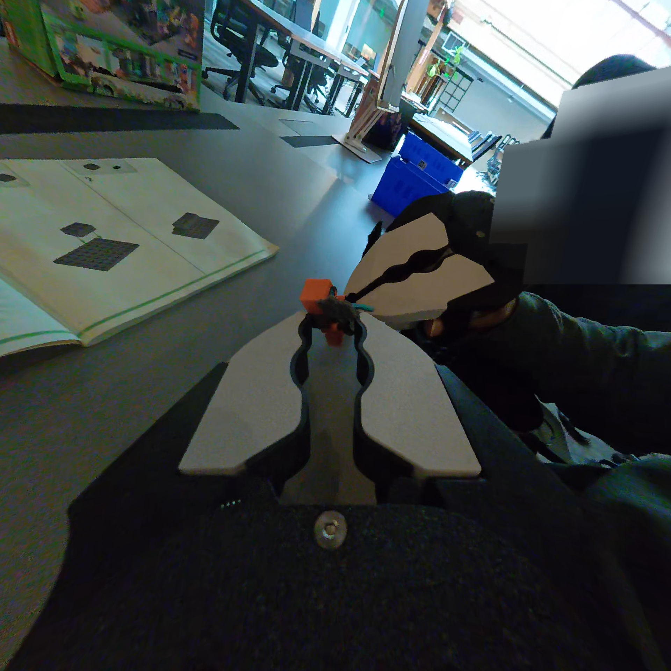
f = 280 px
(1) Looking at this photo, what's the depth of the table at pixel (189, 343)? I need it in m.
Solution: 0.197 m
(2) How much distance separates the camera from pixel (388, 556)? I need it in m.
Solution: 0.046 m
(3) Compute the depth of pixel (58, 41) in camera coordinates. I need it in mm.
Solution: 301 mm
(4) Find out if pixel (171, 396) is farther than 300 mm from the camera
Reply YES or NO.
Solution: NO
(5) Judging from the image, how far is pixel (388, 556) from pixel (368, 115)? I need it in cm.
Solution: 118.4 cm
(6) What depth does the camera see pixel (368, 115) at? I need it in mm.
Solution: 938 mm
